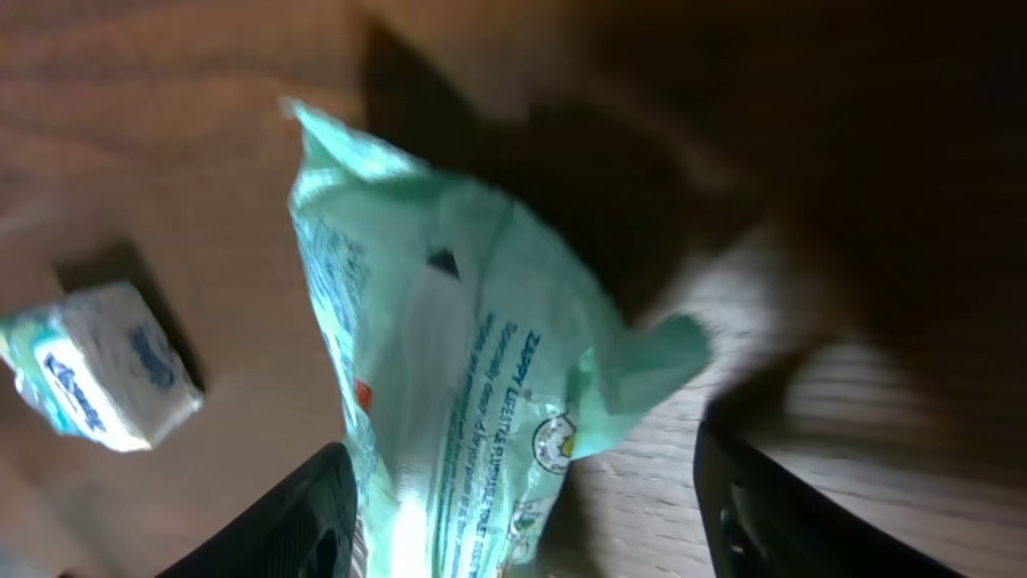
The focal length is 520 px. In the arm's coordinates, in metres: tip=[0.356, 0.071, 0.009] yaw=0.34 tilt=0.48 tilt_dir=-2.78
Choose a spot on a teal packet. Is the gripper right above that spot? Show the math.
Teal packet: at (501, 378)
Where the gripper would land: (507, 477)
Gap right in the image ≈ 0.004 m
Gap up in the image ≈ 0.029 m
Image right, in the arm's axes = (cos(yaw), sin(yaw)) = (cos(0.34), sin(0.34)) = (0.943, 0.333)
Image up, in the arm's axes = (-sin(yaw), cos(yaw)) = (-0.333, 0.943)
Move = gap right × image right + gap up × image up = 0.004 × (0.943, 0.333) + 0.029 × (-0.333, 0.943) = (-0.006, 0.029) m
Goal = tip + move = (0.356, 0.071) + (-0.006, 0.029) = (0.350, 0.100) m
Distance to move = √((-0.006)² + 0.029²) = 0.030 m
Lined up (within 0.02 m)? 0.030 ≥ 0.02, so no
